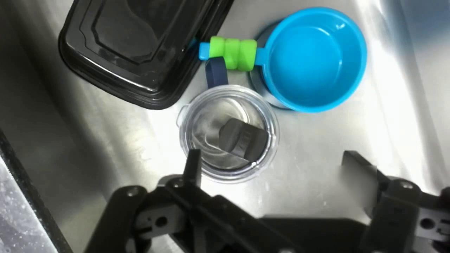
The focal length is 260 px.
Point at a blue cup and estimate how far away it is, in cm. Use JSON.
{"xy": [311, 58], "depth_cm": 33.2}
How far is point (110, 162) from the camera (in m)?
0.310
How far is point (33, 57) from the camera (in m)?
0.263
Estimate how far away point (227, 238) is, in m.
0.081
